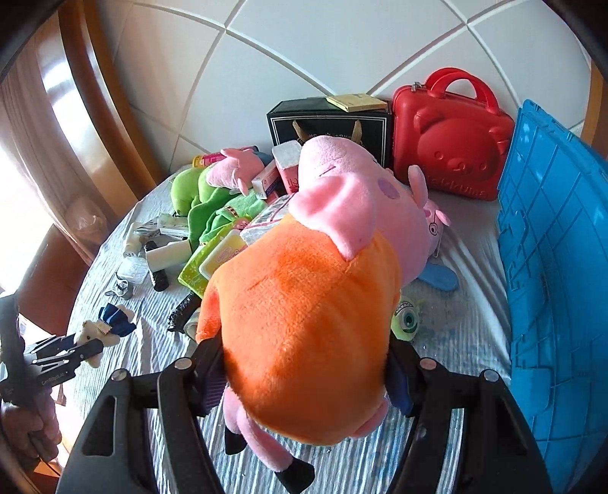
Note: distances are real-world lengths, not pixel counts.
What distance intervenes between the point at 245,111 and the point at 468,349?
751mm

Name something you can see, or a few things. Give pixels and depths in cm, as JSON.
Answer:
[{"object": "pig plush", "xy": [304, 323], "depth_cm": 8.0}]

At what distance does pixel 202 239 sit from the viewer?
15.86 inches

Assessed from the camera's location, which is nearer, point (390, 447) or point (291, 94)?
point (390, 447)

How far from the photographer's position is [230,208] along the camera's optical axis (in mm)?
425

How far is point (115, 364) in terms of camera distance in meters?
0.332

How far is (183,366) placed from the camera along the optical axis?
0.074 metres

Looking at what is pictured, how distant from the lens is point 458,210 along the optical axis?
429mm

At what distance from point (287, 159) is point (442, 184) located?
1.125ft

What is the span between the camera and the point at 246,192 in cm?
40.2

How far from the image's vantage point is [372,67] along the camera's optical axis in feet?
1.282

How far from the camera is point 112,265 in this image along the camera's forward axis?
50.0 centimetres

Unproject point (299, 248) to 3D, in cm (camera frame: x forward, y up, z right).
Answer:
(10.1, 0.5, -0.1)

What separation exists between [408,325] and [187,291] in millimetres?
391

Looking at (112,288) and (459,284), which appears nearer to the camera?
(459,284)

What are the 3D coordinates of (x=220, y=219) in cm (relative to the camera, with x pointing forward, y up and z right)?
(41.9, 7.5, -15.3)

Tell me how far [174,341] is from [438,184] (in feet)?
2.041

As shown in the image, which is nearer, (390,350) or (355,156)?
(390,350)
